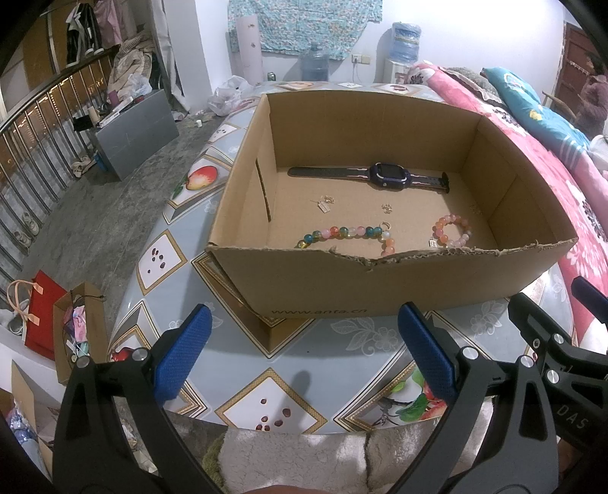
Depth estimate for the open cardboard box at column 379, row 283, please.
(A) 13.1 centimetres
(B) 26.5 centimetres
A

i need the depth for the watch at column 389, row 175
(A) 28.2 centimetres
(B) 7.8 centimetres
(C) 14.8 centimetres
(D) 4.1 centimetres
A

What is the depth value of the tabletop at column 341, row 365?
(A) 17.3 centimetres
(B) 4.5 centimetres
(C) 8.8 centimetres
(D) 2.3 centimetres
A

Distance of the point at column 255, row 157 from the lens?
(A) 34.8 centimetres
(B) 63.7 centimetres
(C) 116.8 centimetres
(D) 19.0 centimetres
D

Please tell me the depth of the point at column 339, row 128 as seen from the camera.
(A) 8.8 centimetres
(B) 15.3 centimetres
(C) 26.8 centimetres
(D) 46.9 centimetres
C

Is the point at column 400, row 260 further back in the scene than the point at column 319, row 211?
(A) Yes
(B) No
B

